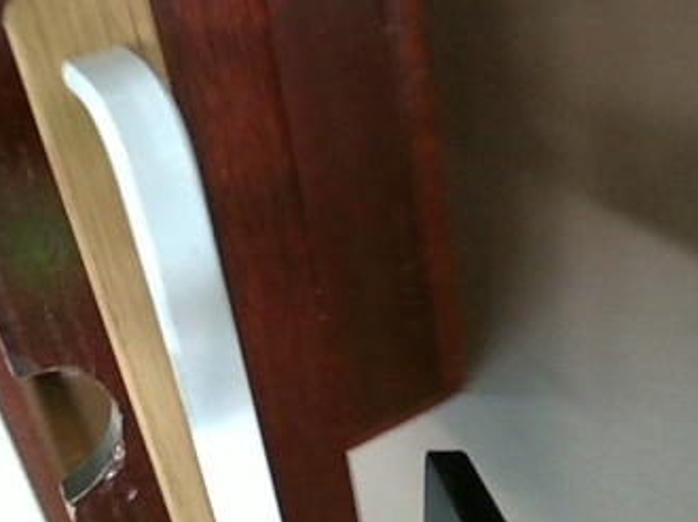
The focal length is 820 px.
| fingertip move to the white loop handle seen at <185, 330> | 0.2cm to the right, 1.8cm up, 0.6cm forward |
